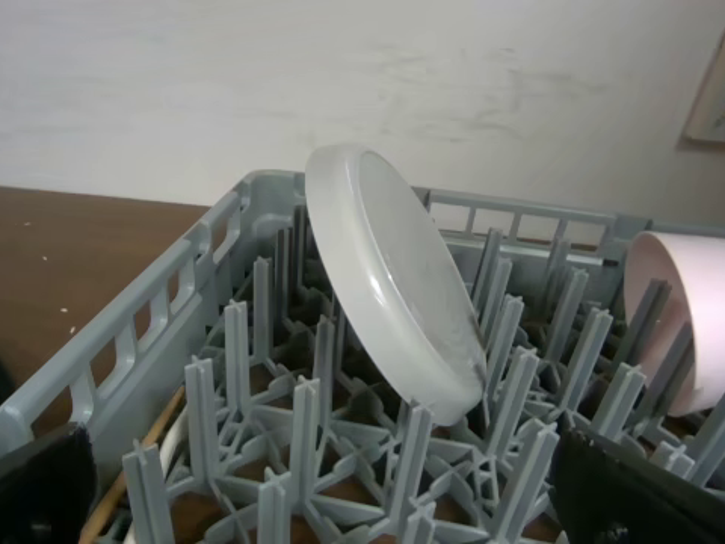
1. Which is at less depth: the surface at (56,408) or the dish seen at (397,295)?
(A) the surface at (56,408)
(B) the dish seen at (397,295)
B
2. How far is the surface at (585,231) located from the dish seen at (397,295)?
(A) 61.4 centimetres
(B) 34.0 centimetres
B
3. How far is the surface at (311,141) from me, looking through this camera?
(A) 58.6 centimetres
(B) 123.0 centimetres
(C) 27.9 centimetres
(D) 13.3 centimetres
A
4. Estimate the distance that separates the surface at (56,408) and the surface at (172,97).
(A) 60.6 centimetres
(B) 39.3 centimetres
B
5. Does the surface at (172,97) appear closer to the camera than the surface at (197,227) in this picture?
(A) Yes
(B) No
B
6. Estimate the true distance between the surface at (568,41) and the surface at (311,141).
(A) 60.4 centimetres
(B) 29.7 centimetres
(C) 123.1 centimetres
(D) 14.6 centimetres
B
